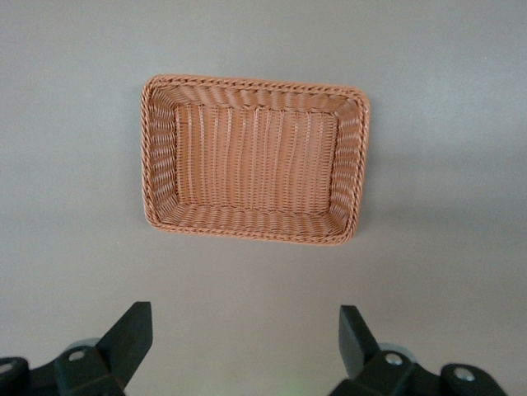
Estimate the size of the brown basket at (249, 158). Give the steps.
Real size: about 34.5 cm
Opposite edges: (142, 151), (364, 167)
Apparent size = sqrt((364 - 142)^2 + (167 - 151)^2) = 223 px
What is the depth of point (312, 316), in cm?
61.5
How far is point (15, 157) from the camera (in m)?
0.567
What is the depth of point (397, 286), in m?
0.595
